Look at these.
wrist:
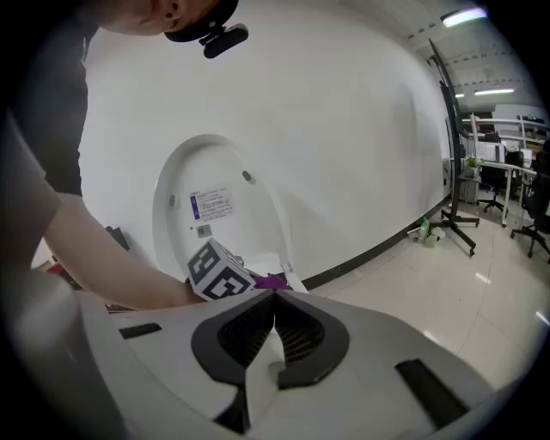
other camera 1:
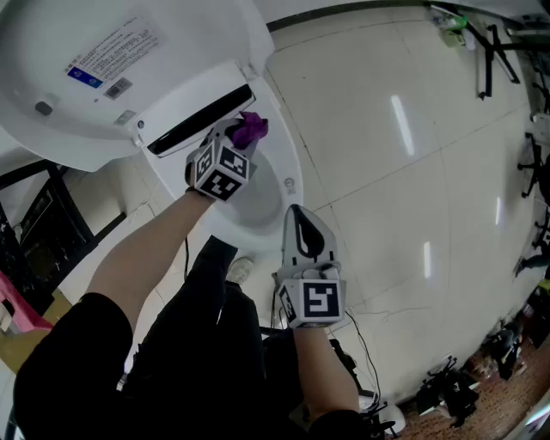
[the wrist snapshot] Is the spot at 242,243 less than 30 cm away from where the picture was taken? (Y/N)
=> N.
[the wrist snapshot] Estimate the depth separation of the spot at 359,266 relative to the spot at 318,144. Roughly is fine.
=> About 29 cm further away.
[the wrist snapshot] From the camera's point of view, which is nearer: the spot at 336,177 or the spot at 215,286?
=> The spot at 215,286 is closer.
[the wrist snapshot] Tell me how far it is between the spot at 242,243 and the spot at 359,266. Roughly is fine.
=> I get 97 cm.
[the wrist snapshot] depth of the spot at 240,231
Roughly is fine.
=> Approximately 43 cm.
